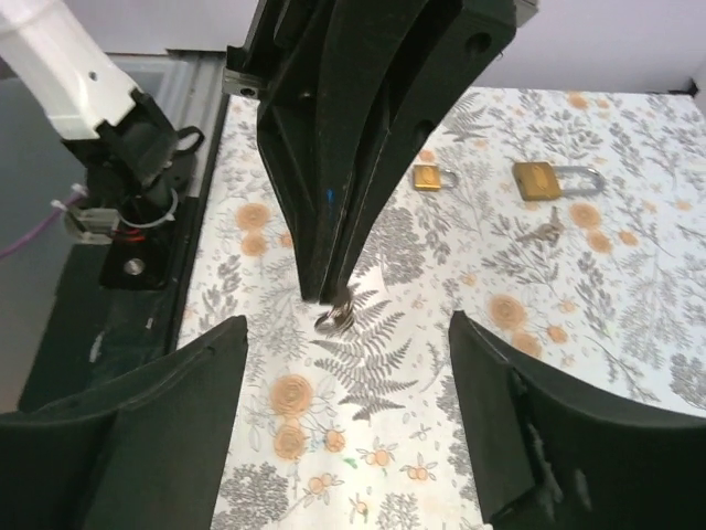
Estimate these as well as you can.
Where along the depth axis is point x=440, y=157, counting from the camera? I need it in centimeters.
57.2 centimetres from the camera.
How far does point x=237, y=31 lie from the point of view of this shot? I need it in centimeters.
It's roughly 63.2 centimetres from the lens.
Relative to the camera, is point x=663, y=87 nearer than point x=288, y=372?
No.
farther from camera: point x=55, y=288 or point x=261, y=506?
That's point x=55, y=288.
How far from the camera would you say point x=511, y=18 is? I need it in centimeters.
Point x=511, y=18 sits about 12.3 centimetres away.
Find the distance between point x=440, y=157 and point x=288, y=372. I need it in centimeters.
About 34.2 centimetres apart.
